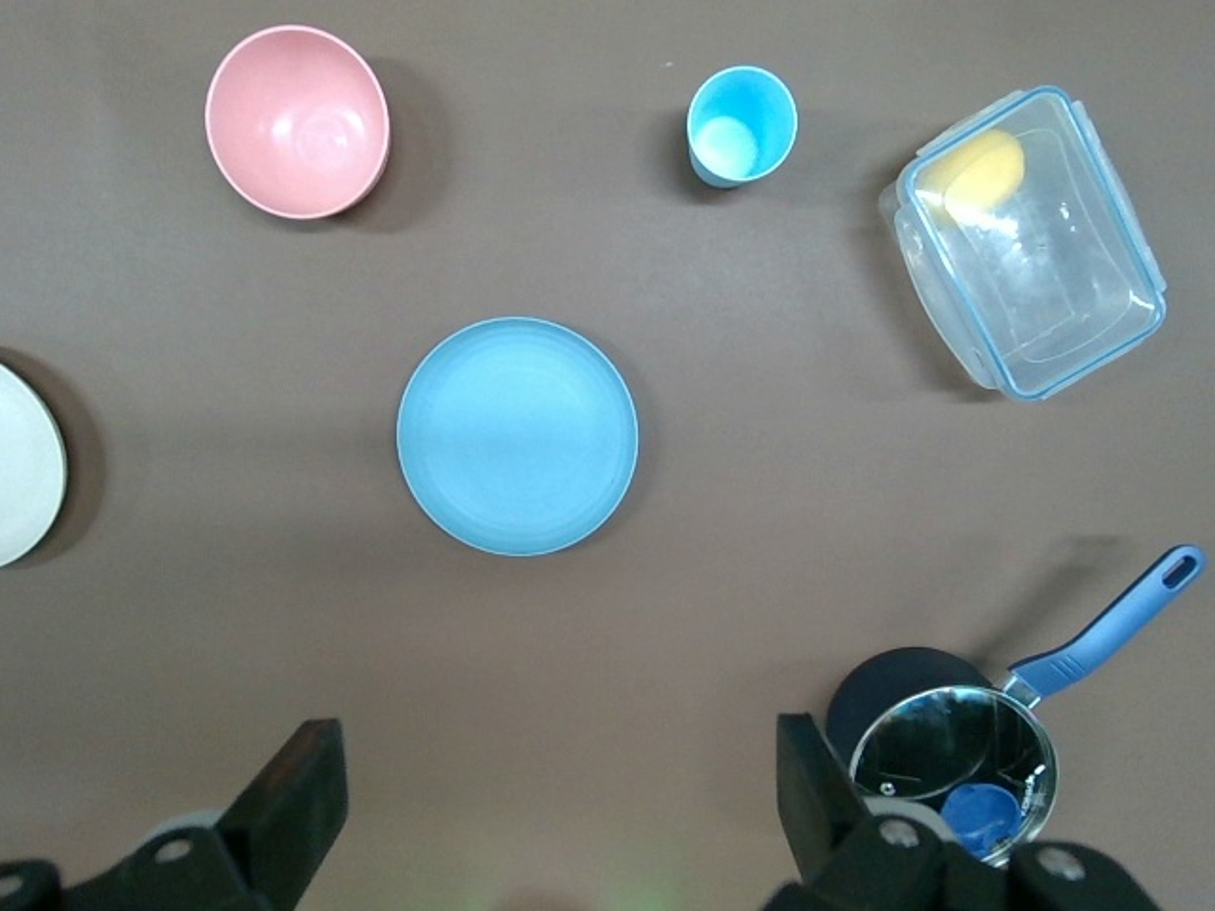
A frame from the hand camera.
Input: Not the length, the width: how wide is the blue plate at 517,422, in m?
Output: For the blue plate at 517,422, the width is 0.199 m.
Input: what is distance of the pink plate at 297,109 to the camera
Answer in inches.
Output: The z-distance from the camera to the pink plate at 297,109 is 22.5 in.
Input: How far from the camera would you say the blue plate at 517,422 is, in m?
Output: The distance from the camera to the blue plate at 517,422 is 0.626 m.
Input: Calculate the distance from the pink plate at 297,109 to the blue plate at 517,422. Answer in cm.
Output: Measured point to point, the pink plate at 297,109 and the blue plate at 517,422 are 30.0 cm apart.
